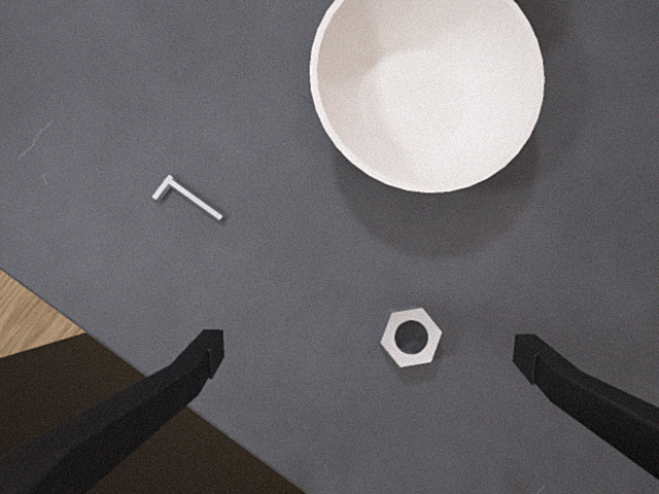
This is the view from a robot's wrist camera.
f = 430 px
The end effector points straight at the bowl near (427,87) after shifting 3.6 centimetres right and 9.1 centimetres up.
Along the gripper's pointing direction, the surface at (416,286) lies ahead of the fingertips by 8.4 centimetres.
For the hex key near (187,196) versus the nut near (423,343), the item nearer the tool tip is the nut.
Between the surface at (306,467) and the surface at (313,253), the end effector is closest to the surface at (313,253).
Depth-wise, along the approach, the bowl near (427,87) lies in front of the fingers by 10.7 centimetres.
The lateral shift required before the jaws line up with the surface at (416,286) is 3.0 centimetres right.
